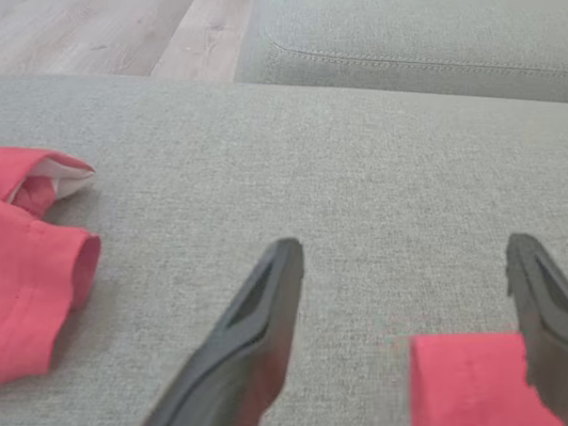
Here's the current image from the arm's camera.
As far as I can tell, the spot at column 355, row 202 is 264 millimeters from the camera.
Measured from the camera, the farther of the spot at column 171, row 271 and the spot at column 546, row 93 is the spot at column 546, row 93.
From the viewpoint of this photo, the spot at column 472, row 115 is 351 millimeters away.
Along the camera's viewing axis, the spot at column 78, row 89 is 394 millimeters out.
In the comparison between the spot at column 26, row 382 and the spot at column 247, row 100, the closer to the camera is the spot at column 26, row 382.
